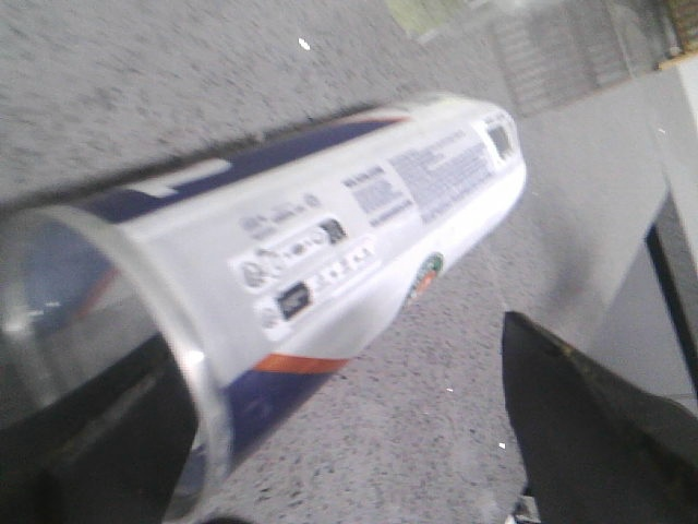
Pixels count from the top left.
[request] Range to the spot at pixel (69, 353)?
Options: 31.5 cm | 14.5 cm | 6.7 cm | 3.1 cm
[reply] 14.5 cm
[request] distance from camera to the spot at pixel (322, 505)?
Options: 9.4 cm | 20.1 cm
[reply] 20.1 cm
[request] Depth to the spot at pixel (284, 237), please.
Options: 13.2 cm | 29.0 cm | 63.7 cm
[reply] 13.2 cm
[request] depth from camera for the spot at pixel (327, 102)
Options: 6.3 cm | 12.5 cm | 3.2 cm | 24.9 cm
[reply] 24.9 cm
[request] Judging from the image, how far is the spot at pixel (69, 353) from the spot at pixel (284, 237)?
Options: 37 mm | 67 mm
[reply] 67 mm
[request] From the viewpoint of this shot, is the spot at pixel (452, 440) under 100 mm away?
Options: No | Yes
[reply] No
